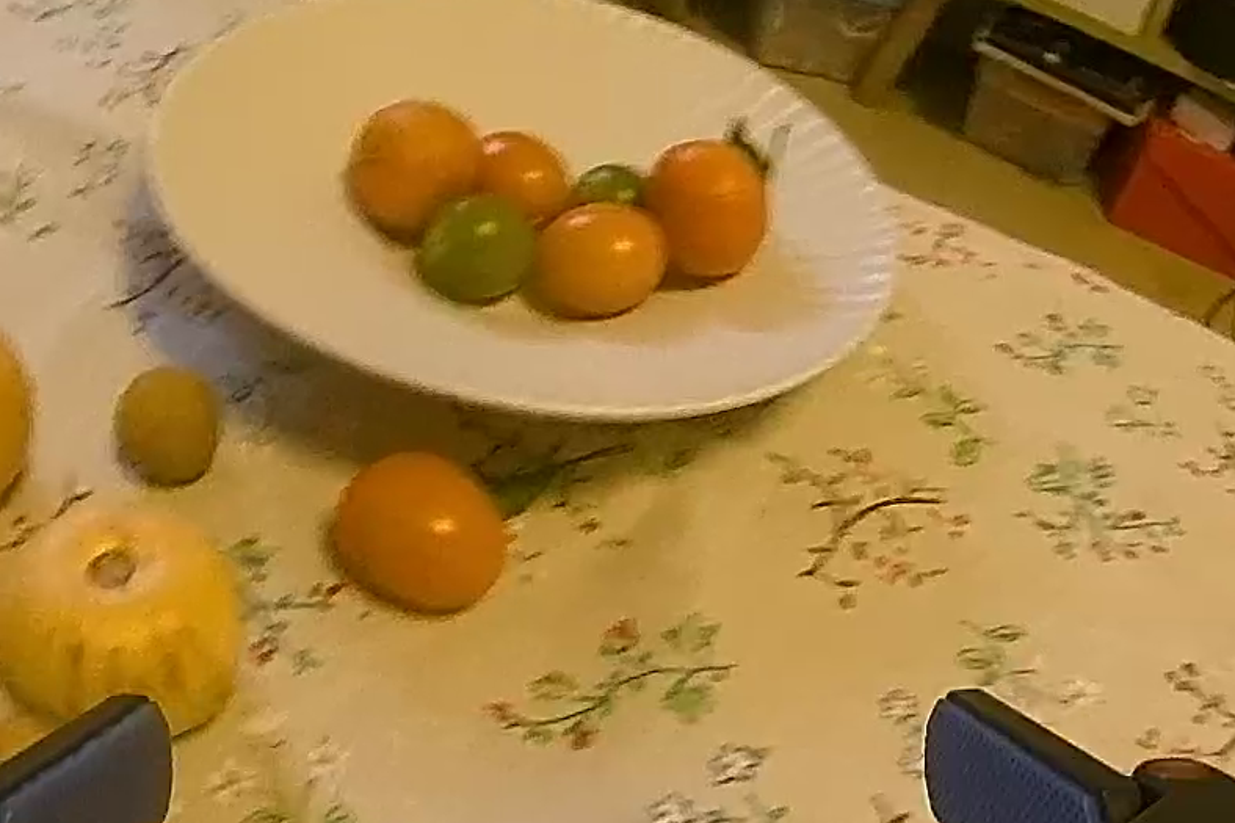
The move from the white plate at (248, 141) to the orange fruit at (414, 524) in camera left/right, up/down and forward/back is 59 mm right, 104 mm down and 74 mm back.
Moving the orange fruit at (414, 524) over to the small yellow fruit at (118, 601) requires a horizontal shift in the frame to the left.
With the white plate at (248, 141) as reference, camera depth of the small yellow fruit at (118, 601): closer.
For the small yellow fruit at (118, 601) versus the white plate at (248, 141) in the camera frame, the vertical direction is down.
